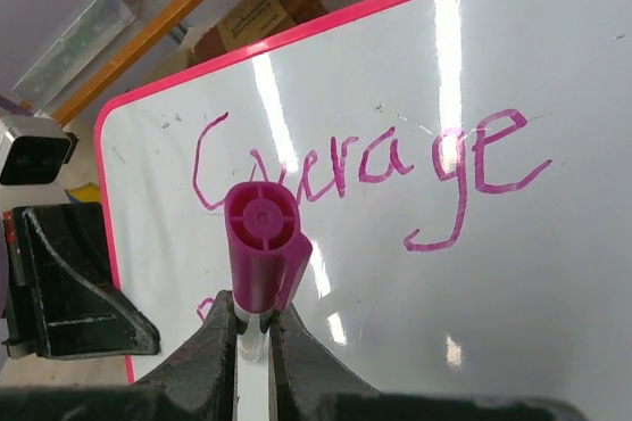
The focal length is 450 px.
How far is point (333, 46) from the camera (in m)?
0.17
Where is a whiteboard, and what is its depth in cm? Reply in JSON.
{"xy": [446, 128], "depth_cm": 15.4}
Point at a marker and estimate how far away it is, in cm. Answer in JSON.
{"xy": [268, 247], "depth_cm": 7.5}
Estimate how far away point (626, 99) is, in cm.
12.4
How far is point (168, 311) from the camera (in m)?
0.26
